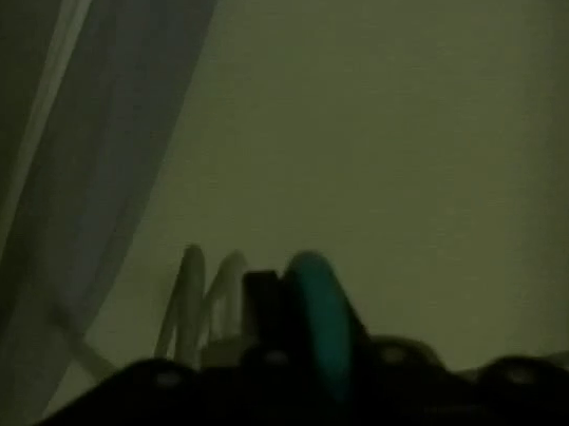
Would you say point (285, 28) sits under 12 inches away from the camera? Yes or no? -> No.
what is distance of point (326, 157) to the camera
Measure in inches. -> 27.2 inches.
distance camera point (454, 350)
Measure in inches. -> 25.8 inches.
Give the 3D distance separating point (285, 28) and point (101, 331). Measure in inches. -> 12.7 inches.
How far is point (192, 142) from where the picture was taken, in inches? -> 26.5 inches.
